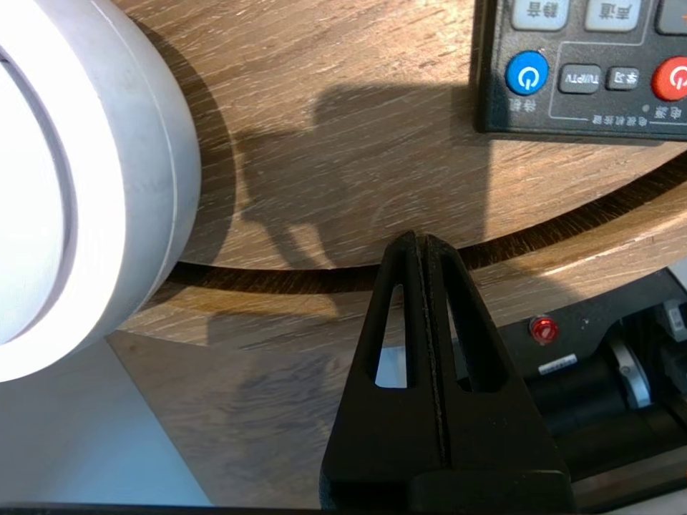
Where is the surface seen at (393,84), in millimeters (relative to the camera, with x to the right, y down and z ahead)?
(13, -45, 122)

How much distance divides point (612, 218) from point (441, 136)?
0.055m

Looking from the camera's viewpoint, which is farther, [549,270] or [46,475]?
[46,475]

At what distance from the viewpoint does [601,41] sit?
101 millimetres

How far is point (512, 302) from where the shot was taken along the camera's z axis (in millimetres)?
132

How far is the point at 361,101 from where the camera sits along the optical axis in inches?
4.93

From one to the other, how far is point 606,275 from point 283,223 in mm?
96

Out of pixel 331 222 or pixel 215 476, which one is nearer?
pixel 331 222

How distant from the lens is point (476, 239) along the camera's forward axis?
138 mm

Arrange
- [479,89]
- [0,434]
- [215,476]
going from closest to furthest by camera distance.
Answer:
[479,89] → [0,434] → [215,476]

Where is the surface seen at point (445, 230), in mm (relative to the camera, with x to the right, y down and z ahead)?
(31, -8, 138)

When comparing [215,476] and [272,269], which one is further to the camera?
[215,476]

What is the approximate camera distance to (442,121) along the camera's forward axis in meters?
0.124

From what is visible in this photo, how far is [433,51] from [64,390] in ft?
3.008

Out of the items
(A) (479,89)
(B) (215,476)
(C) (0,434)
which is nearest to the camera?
(A) (479,89)

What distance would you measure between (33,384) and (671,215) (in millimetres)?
909

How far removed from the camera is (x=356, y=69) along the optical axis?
0.399 ft

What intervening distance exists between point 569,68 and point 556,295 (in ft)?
0.205

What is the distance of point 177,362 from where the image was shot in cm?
92.1

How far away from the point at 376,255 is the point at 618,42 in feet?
0.273

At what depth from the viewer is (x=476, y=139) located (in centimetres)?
12.5

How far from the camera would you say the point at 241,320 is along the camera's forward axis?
0.149 metres

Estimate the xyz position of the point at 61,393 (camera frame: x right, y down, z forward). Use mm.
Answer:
(-476, 230, 828)
